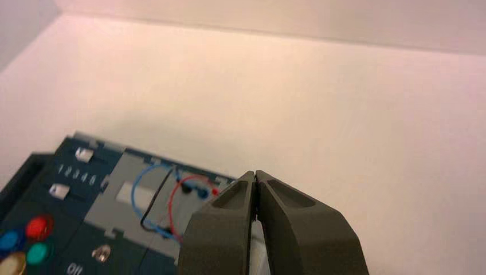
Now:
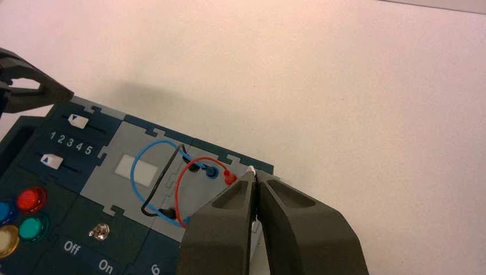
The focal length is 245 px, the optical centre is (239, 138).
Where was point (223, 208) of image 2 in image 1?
on the gripper
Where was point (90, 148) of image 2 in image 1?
[93, 178]
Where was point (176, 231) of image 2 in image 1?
[173, 247]
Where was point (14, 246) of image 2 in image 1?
[20, 272]
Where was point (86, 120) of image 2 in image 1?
[90, 154]
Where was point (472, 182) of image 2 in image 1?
[436, 193]
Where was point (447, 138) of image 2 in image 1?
[411, 155]
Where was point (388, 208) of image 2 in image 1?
[365, 221]
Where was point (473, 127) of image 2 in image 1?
[431, 144]
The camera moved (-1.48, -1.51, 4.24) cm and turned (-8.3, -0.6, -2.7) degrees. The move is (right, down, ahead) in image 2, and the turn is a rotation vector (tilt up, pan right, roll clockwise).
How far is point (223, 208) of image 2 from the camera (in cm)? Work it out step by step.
Same point in image 1: it moves with the camera, so can't triangulate
Estimated depth ≈ 9.0 cm
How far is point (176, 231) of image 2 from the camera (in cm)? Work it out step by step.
Same point in image 1: (173, 247)
Lens distortion: small
Without the rotation = (173, 247) rotated by (8.3, 0.6, 2.7) degrees = (175, 204)
Disparity in y = 204 − 231 = -27 px
Pixels from centre = 204 − 138 = 66 px
Depth = (focal length × move down − pixels from centre × move ahead) ÷ disparity = (245 × (-1.51) − 66 × 4.24) ÷ (-27) = (-369.95 − 279.84) ÷ (-27) = -649.79 ÷ (-27) = 24.1 cm
